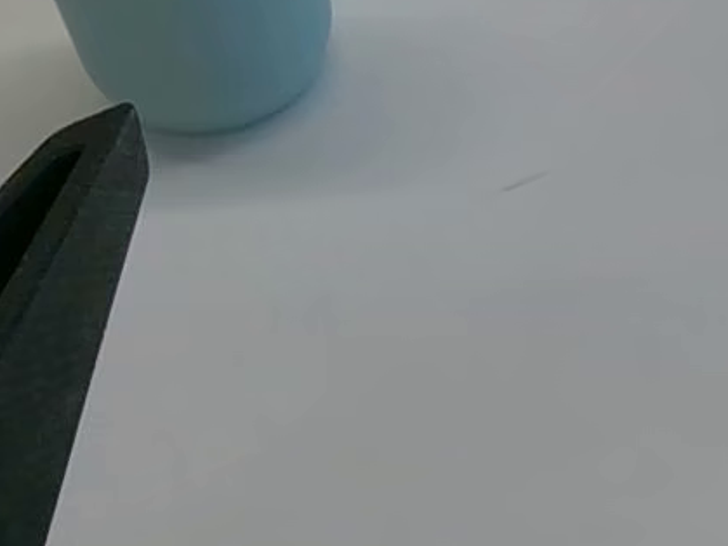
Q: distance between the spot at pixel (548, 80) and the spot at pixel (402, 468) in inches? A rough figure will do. That's roughly 6 inches.
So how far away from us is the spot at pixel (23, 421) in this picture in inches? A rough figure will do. The camera is 4 inches from the spot at pixel (23, 421).
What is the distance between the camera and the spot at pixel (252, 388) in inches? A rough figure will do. That's 11 inches.
